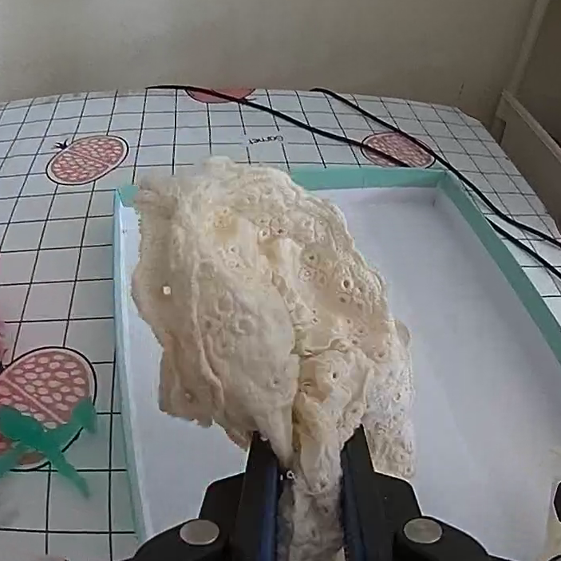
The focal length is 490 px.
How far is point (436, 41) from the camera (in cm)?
49.8
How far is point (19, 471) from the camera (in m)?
0.189
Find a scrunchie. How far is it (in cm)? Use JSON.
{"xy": [273, 316], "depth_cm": 10.7}
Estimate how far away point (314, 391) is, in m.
0.113
